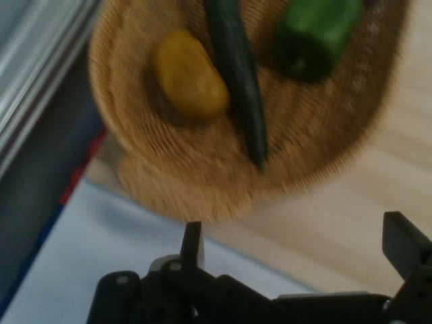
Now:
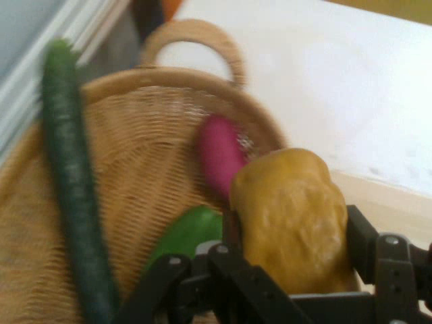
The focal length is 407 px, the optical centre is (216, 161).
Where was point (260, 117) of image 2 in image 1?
out of view
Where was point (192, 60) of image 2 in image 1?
out of view
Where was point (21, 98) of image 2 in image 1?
out of view
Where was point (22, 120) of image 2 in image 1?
out of view
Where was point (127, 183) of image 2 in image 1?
out of view
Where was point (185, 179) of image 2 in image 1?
out of view
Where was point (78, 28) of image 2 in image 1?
out of view
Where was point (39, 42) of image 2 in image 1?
out of view
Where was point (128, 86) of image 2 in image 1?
out of view
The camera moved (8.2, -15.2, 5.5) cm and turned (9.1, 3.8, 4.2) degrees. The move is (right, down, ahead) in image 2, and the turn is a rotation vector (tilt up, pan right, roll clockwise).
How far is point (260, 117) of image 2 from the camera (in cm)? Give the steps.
Same point in image 1: out of view, so can't triangulate
Estimated depth: about 39.8 cm
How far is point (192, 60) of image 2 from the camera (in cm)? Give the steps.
Same point in image 1: out of view, so can't triangulate
Estimated depth: about 49.1 cm
